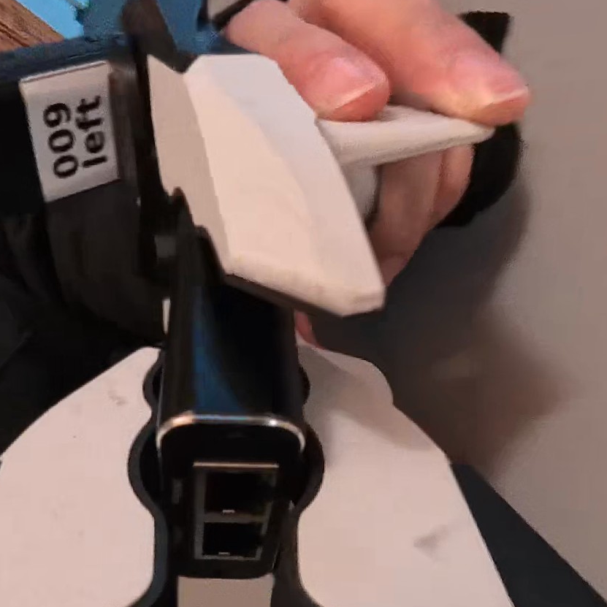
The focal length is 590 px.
Where along the depth axis is the switch at pixel <229, 436>, counting from the camera?
[a] 7.9 cm [b] 14.1 cm
a
Pixel <0, 105> is how far from the camera?
[a] 8.8 cm [b] 63.8 cm [c] 17.1 cm [d] 33.0 cm
c
Checking: how far is pixel <297, 2> from my camera right now?
[a] 16.5 cm [b] 7.5 cm [c] 5.0 cm [d] 11.1 cm
a
Need to know the nearer one: pixel <452, 225> or pixel <134, 581>.
[a] pixel <452, 225> [b] pixel <134, 581>
b
Give me the range from the camera to pixel <144, 439>.
[a] 4.9 cm [b] 9.4 cm
b
Is pixel <20, 188> nearer the camera than pixel <396, 499>, or is it the reverse?
[a] pixel <20, 188> [b] pixel <396, 499>
b
